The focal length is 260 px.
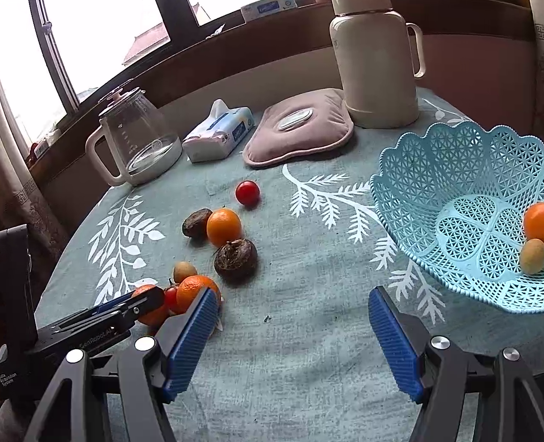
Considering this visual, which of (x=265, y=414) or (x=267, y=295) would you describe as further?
(x=267, y=295)

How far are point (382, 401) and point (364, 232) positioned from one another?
14.8 centimetres

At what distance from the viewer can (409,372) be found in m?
0.066

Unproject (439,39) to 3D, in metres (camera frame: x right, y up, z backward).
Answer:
(0.408, 0.460, -0.438)

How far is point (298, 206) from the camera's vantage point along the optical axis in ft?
0.930

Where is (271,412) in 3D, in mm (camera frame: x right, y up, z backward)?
(-3, -125, -139)

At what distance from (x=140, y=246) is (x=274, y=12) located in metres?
0.554

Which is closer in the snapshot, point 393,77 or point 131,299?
point 131,299

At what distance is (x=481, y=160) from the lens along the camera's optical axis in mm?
206

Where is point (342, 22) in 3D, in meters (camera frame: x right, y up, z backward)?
(0.094, 0.283, -0.283)

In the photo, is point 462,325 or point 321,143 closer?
point 462,325

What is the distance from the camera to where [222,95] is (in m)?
0.601

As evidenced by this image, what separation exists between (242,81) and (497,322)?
655 mm

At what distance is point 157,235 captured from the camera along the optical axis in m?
0.347

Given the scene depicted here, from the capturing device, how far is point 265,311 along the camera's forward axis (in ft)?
0.675

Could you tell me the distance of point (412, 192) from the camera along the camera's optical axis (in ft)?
0.712

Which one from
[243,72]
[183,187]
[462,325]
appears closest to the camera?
[462,325]

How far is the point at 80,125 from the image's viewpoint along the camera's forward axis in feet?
2.149

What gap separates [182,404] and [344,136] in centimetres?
34.7

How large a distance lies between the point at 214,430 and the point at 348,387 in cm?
9.8

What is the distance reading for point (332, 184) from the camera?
0.292 metres

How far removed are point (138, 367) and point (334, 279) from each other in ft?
0.553

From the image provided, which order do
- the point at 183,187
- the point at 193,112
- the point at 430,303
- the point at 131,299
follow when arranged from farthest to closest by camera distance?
the point at 193,112 > the point at 183,187 > the point at 131,299 > the point at 430,303
